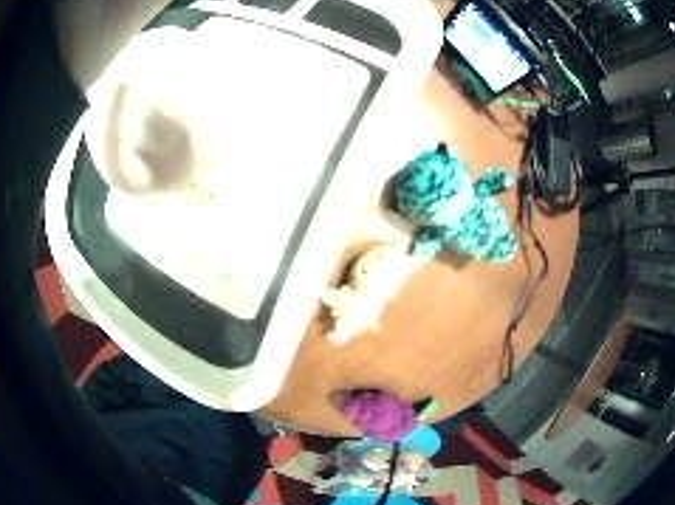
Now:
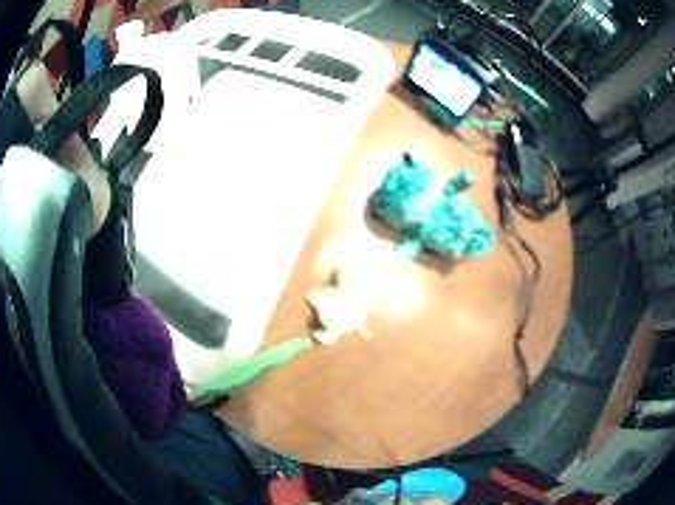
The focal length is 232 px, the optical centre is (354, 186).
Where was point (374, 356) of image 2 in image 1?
[380, 346]
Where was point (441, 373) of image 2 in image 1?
[441, 361]
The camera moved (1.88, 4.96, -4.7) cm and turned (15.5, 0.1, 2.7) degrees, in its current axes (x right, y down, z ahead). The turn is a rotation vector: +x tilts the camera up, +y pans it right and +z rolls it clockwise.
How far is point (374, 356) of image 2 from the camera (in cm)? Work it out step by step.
In image 1: (380, 346)
Lens distortion: too large to triangulate
Depth by eye ~ 22.4 cm
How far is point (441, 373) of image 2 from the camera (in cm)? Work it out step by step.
In image 1: (441, 361)
Lens distortion: too large to triangulate
Depth by eye ~ 21.8 cm
